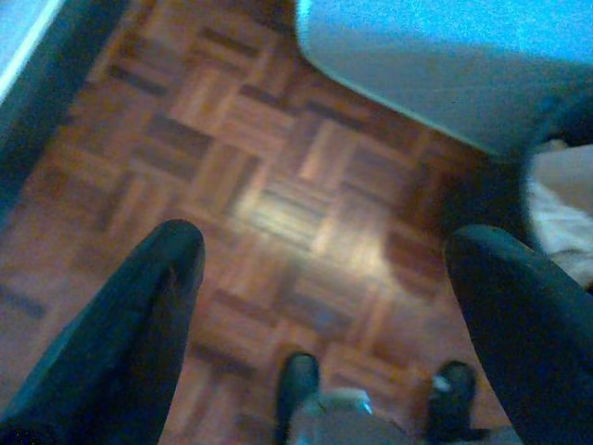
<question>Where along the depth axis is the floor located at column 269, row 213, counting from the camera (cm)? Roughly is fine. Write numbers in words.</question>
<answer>sixty-seven centimetres</answer>
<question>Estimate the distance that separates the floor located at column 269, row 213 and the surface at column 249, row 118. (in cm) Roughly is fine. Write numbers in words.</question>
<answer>eighteen centimetres</answer>
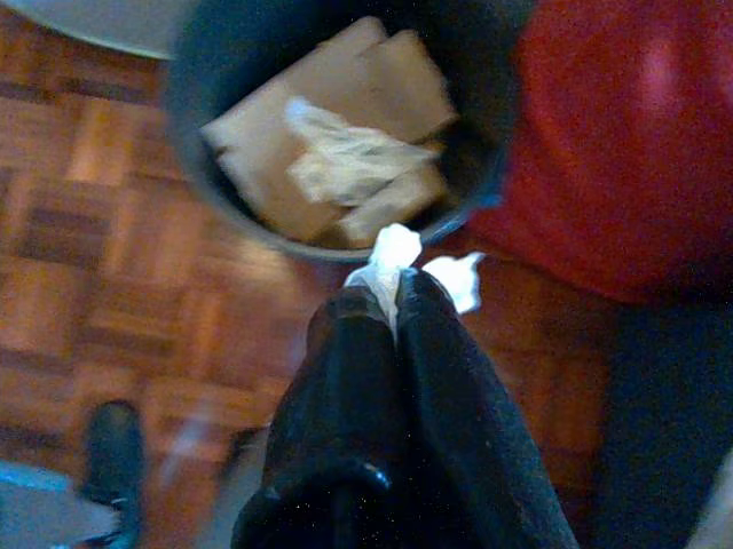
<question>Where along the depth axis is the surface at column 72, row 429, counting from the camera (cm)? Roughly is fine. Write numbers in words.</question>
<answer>sixty-two centimetres</answer>
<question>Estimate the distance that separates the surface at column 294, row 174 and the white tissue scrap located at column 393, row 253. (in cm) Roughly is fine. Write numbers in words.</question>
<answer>forty-two centimetres</answer>
